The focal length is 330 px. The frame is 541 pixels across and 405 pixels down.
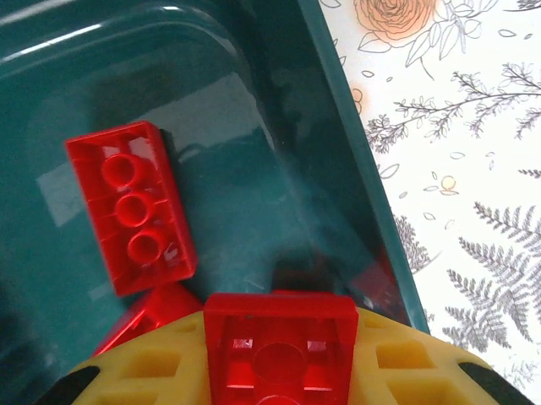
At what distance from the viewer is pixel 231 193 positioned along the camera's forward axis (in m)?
0.154

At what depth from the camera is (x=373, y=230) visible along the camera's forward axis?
0.106 metres

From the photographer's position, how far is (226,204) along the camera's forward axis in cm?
15.4

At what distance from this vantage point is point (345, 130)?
0.315ft

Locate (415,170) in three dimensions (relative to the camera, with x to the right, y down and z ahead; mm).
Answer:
(71, -16, 165)

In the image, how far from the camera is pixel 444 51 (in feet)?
0.520

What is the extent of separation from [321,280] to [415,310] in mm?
62

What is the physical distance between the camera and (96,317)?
153mm

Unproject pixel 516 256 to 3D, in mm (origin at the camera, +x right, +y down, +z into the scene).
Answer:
(131, 30, 176)

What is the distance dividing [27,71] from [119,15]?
0.044 meters

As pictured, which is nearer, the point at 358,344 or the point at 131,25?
the point at 358,344

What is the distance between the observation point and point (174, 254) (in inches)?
5.39

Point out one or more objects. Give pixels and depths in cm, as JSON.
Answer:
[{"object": "red lego", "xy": [279, 346], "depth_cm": 6.5}]

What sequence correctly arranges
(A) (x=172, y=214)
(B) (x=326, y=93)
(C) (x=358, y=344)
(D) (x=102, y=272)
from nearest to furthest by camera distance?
(C) (x=358, y=344), (B) (x=326, y=93), (A) (x=172, y=214), (D) (x=102, y=272)

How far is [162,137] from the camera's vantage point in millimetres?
147

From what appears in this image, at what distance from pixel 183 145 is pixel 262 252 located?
62 millimetres

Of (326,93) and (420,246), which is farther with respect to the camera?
(420,246)

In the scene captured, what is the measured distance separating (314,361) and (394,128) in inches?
4.96
